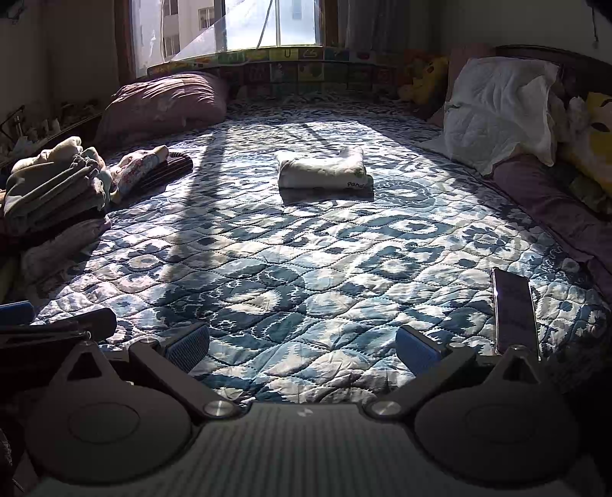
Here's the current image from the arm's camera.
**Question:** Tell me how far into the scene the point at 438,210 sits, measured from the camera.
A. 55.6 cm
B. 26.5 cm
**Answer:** A

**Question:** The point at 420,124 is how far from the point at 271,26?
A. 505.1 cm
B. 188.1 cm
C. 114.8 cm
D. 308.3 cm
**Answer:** C

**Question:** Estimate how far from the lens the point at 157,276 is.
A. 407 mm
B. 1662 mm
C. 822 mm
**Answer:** A

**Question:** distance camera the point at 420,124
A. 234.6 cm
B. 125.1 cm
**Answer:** B

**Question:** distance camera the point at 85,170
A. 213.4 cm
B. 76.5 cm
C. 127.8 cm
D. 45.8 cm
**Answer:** D

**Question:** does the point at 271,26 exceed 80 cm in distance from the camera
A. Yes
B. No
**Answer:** A

